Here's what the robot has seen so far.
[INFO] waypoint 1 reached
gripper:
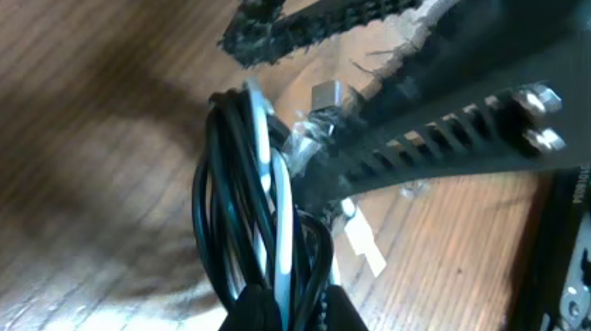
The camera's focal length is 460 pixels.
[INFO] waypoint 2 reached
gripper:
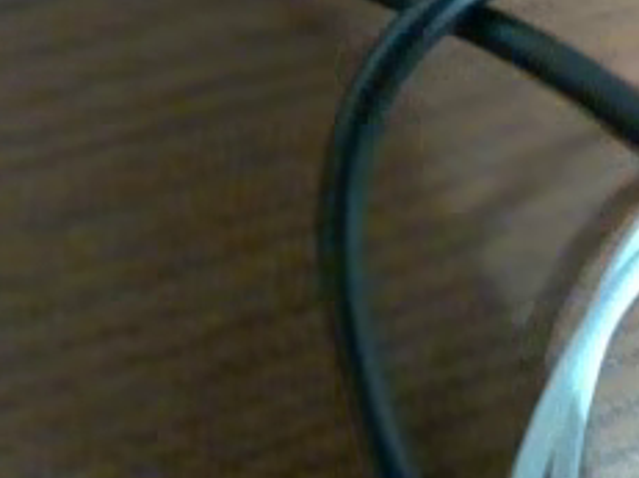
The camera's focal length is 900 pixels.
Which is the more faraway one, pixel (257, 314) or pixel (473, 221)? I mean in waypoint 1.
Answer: pixel (473, 221)
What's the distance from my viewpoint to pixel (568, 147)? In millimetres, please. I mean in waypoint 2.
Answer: 100
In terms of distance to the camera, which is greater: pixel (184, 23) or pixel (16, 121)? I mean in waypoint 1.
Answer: pixel (184, 23)
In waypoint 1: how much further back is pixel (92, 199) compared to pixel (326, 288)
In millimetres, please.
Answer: 66
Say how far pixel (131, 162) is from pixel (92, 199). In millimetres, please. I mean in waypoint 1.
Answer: 19
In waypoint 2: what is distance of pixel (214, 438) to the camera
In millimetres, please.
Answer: 99
